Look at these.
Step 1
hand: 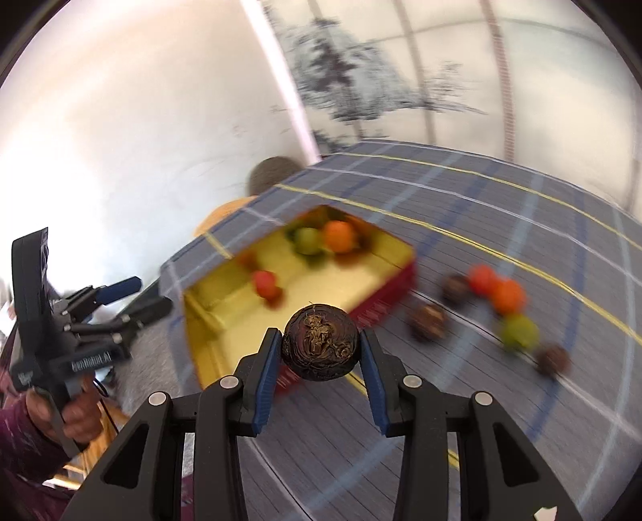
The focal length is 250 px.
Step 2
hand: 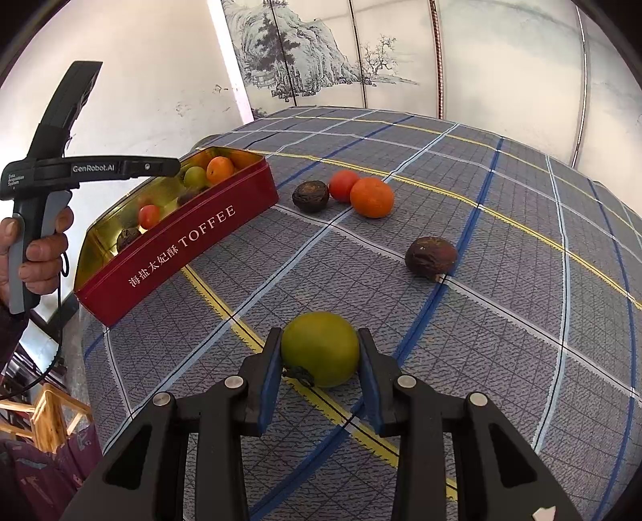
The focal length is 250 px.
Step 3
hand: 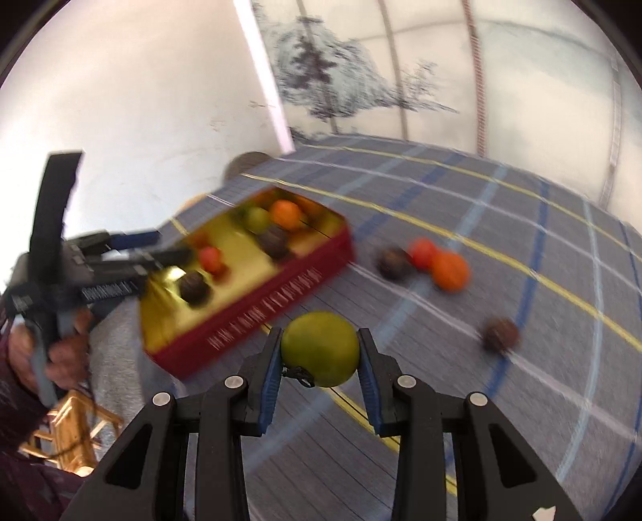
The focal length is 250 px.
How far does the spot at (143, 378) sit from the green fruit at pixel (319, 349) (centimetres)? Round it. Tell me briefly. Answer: Around 24 cm, point to point.
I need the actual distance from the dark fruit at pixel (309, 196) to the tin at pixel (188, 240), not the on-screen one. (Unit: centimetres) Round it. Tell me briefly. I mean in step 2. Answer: I get 12 cm.
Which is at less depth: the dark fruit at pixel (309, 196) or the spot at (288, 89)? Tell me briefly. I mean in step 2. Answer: Closer: the dark fruit at pixel (309, 196)
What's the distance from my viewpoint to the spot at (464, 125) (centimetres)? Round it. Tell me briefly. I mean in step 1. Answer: 73 cm from the camera.
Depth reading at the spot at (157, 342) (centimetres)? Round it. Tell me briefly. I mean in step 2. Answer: It's 15 cm away.
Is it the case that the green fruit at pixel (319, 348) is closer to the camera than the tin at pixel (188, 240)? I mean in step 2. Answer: yep
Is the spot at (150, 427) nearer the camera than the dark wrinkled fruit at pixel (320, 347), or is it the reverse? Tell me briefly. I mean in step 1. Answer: That would be the spot at (150, 427).
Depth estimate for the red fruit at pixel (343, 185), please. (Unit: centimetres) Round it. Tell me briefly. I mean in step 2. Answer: 21 cm from the camera.
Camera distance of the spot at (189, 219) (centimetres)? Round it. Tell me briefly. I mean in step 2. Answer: 19 cm from the camera.
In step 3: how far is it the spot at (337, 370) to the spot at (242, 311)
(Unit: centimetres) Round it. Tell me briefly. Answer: Somewhere around 13 cm.
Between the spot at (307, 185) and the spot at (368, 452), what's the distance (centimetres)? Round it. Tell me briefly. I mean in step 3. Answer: The distance is about 43 cm.
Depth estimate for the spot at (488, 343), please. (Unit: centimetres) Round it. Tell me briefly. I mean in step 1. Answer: It's roughly 18 cm from the lens.
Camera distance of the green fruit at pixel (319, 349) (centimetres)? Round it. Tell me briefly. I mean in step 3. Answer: It's roughly 10 cm from the lens.
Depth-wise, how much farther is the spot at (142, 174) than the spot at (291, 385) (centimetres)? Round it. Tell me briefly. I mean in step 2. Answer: The spot at (142, 174) is farther by 3 cm.
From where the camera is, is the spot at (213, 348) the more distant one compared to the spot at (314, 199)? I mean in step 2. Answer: nope
